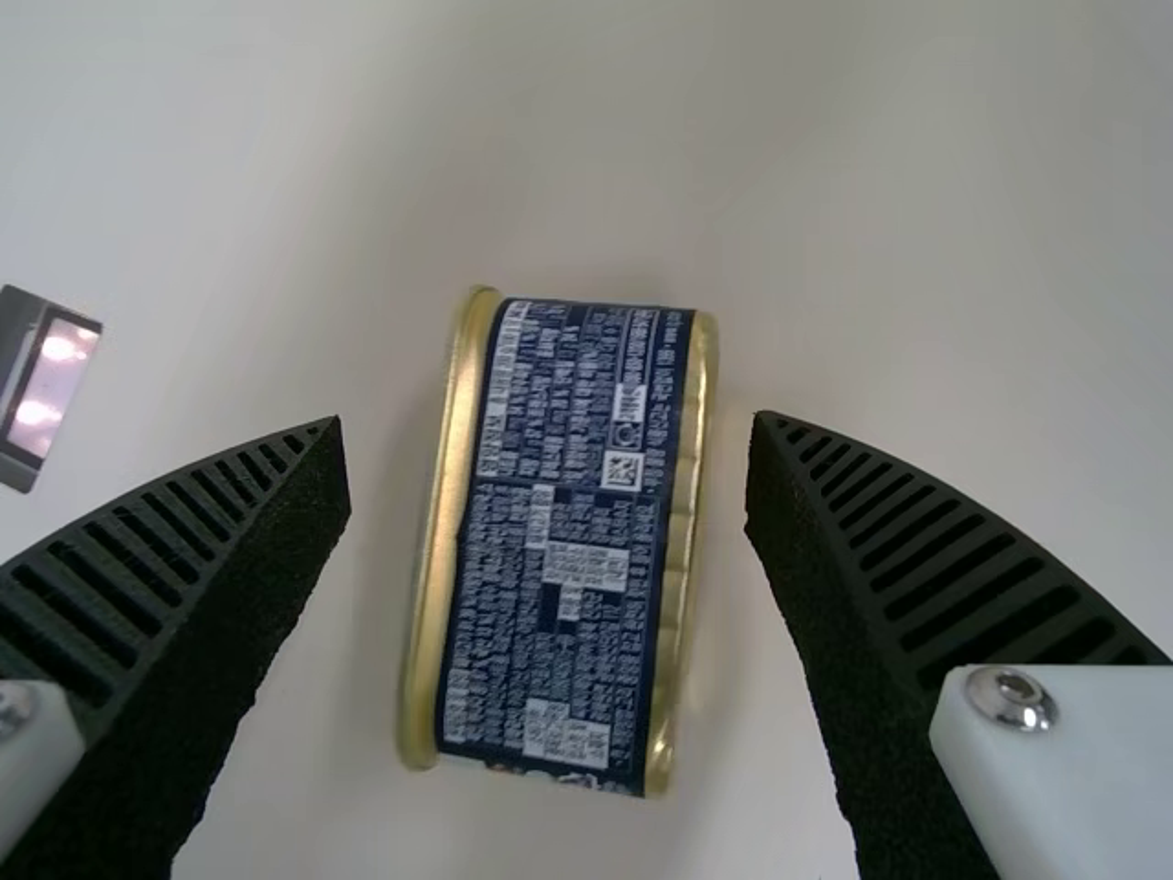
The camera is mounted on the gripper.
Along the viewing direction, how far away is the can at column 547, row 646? 5.4 in, roughly.
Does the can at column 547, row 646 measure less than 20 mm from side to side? nope
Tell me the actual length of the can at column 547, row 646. 3.7 in end to end.
